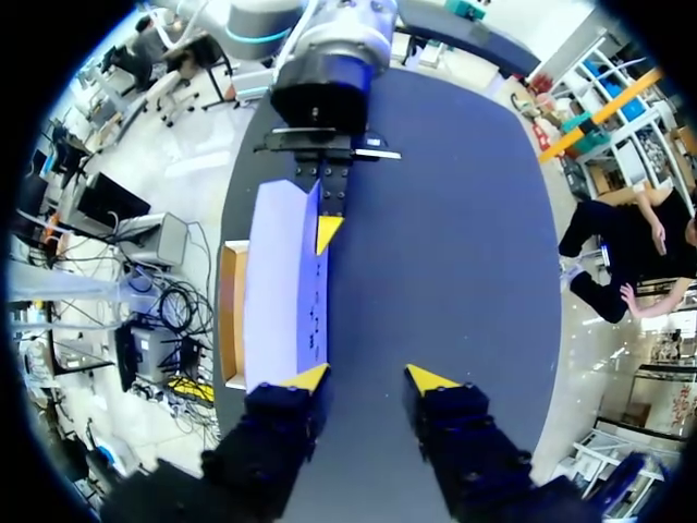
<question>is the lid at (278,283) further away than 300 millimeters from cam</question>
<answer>no</answer>
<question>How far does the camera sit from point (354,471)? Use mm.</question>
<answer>roughly 288 millimeters</answer>
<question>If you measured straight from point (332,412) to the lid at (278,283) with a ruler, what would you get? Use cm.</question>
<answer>roughly 26 centimeters</answer>
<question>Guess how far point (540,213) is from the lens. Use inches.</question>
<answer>roughly 16 inches</answer>
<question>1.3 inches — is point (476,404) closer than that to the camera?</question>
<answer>no</answer>
